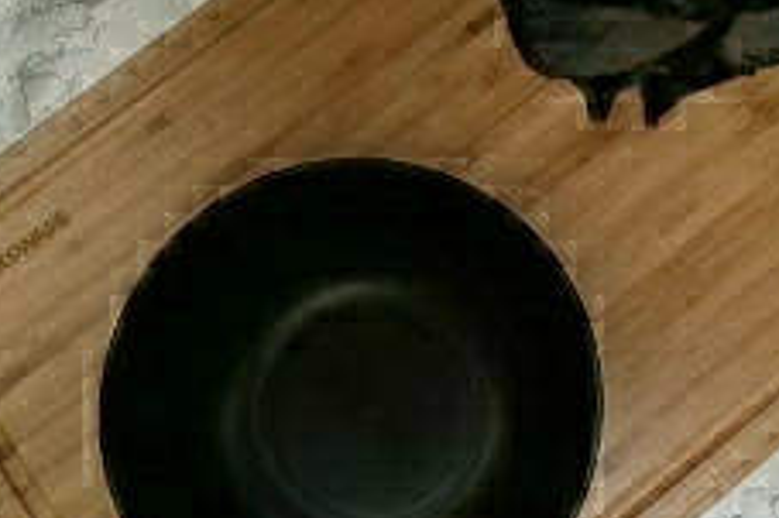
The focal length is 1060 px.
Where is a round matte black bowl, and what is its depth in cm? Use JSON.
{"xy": [351, 382], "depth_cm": 41.5}
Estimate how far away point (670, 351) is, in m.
0.421
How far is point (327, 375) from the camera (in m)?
0.416
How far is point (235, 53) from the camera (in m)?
0.455
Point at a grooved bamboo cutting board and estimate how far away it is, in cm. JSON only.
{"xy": [756, 234], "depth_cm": 42.9}
